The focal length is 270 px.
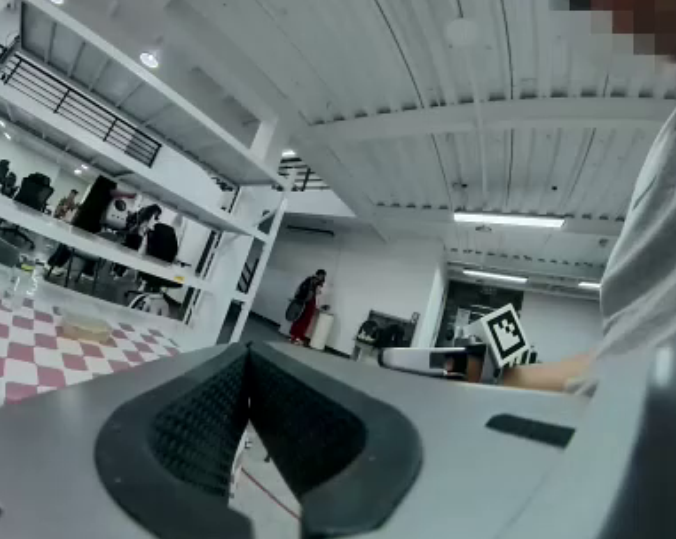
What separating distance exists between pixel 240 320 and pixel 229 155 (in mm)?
1103

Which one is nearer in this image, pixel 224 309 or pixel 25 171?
pixel 224 309

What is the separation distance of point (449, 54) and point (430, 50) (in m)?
0.139

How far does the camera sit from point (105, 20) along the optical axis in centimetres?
96.6

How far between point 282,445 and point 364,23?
212.5cm

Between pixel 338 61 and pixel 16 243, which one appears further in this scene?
pixel 16 243

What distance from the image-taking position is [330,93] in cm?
212.8

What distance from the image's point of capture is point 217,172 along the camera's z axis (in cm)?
188.1

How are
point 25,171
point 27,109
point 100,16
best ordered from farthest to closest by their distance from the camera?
point 25,171 > point 100,16 > point 27,109

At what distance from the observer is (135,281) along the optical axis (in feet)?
11.699

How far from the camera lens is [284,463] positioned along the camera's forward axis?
0.091 m

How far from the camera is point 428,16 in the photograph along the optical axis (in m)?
1.275

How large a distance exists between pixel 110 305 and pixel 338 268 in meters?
4.314

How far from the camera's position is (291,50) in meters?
1.673

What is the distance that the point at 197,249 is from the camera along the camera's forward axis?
13.025 feet

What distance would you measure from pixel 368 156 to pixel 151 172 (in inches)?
102.57

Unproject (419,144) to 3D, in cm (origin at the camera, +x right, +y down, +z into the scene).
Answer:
(88.4, -121.8, 263.6)

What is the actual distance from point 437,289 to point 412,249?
93.9 cm

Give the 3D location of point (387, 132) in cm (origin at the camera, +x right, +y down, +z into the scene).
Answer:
(50.1, -119.8, 229.3)

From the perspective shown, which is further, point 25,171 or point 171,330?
point 25,171

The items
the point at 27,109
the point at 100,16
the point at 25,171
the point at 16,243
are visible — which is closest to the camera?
the point at 27,109

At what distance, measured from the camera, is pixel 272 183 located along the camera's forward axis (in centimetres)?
185.5

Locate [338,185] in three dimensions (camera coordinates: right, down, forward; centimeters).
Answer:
(3.1, -107.9, 343.7)
